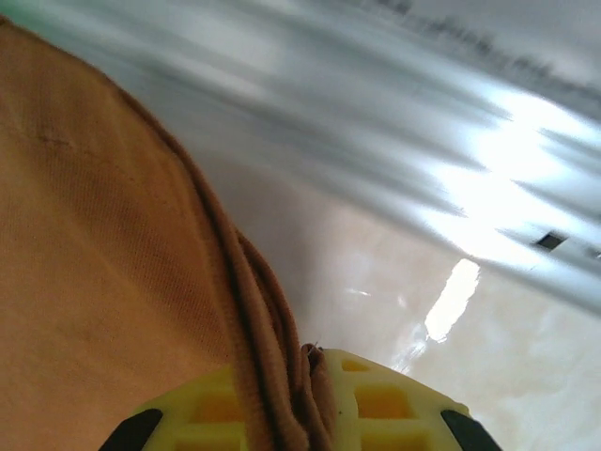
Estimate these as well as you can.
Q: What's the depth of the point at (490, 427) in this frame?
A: Roughly 13.9cm
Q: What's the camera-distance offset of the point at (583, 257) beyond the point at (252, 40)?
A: Roughly 2.0cm
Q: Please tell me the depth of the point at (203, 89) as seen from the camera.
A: Roughly 12.4cm
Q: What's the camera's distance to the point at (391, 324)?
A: Roughly 13.3cm
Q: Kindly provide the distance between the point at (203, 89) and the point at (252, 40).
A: Roughly 2.3cm
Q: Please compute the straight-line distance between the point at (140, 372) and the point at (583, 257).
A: Roughly 17.6cm
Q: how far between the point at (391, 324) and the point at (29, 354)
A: Roughly 14.0cm
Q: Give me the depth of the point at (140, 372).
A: Roughly 13.9cm
